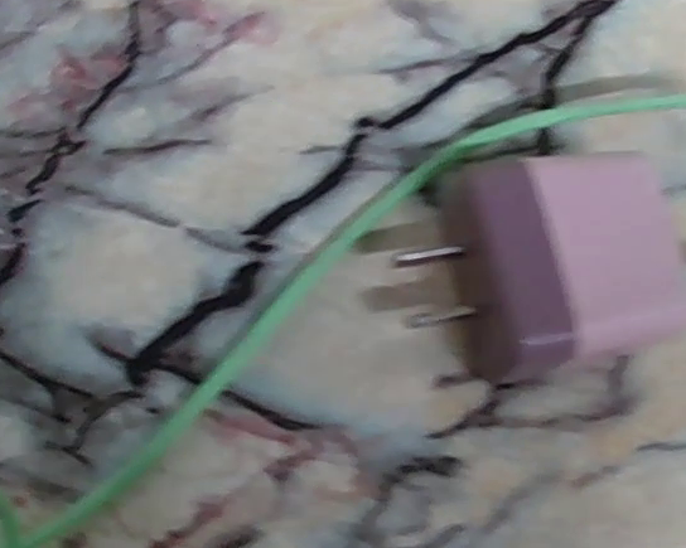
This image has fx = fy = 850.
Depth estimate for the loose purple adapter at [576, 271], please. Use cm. Approximately 16.1 cm
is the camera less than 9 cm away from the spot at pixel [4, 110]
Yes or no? No
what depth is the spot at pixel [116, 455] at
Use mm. Approximately 164 mm
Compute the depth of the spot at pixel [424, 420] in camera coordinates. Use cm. Approximately 17.5 cm
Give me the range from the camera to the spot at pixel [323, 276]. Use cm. Approximately 18.2 cm
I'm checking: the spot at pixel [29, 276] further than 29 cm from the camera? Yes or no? No
